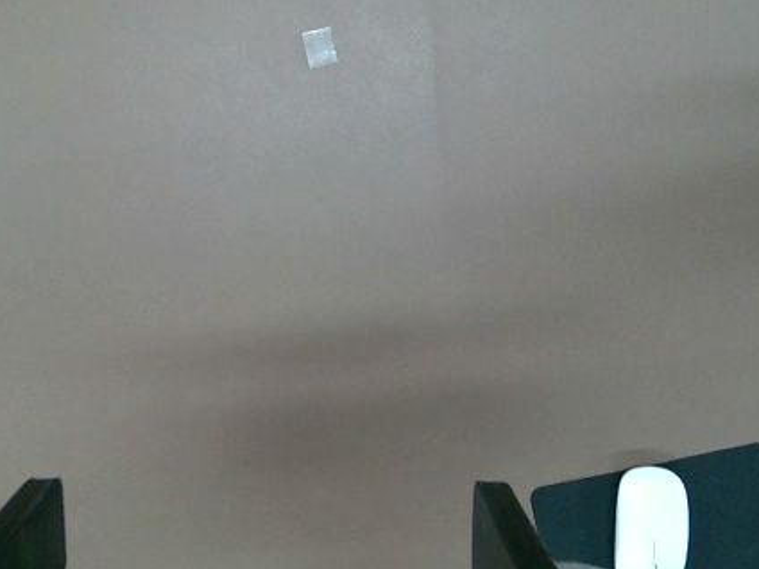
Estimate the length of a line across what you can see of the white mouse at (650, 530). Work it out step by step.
Actual size ~ 5.9 cm
Opposite edges: (616, 530), (688, 530)
Apparent size = 688 - 616 = 72 px
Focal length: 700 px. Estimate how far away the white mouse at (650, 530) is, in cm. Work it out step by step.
Distance = focal length * actual size / apparent size = 700 * 5.9 / 72 = 57.4 cm
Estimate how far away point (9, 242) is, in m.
0.60
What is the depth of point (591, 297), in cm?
58.4
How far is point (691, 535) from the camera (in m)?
0.59
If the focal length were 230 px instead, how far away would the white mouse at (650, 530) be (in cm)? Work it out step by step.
Distance = focal length * actual size / apparent size = 230 * 5.9 / 72 = 18.8 cm
